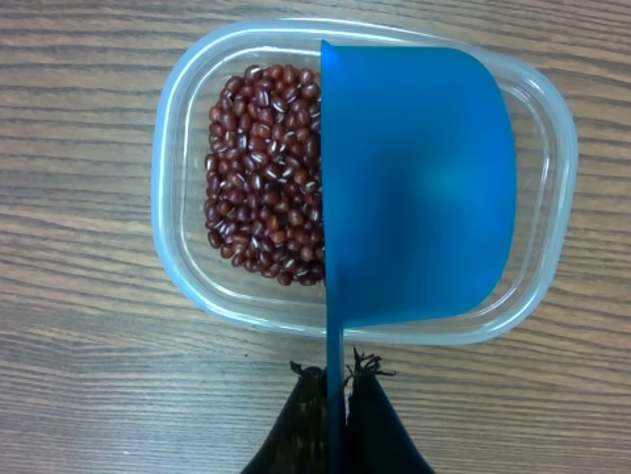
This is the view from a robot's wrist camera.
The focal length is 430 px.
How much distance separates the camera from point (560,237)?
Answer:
160 mm
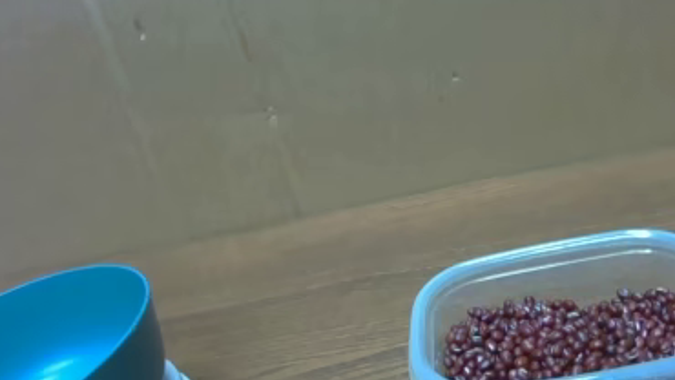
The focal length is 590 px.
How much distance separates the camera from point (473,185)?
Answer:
612 mm
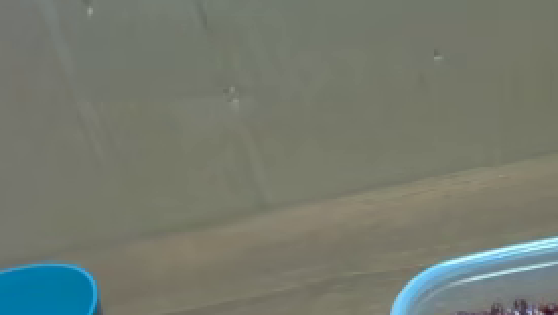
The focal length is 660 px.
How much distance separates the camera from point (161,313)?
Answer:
536 mm
